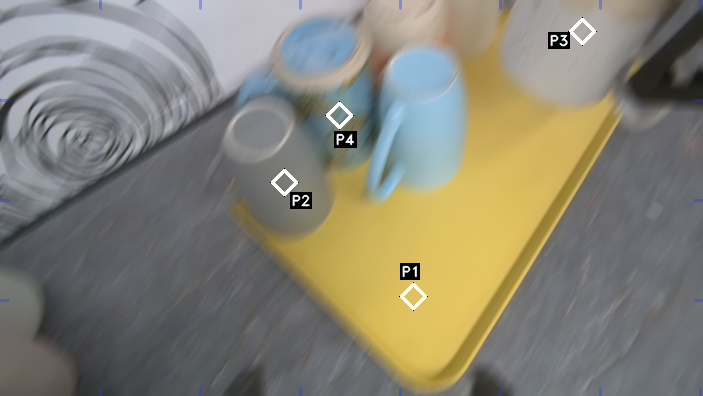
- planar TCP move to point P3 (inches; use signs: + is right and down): [5.1, -2.5]
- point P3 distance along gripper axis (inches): 6.5
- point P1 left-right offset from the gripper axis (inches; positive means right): 1.6
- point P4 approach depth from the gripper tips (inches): 9.3
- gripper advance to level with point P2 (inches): 7.5
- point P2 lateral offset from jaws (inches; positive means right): -2.4
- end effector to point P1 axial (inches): 6.5
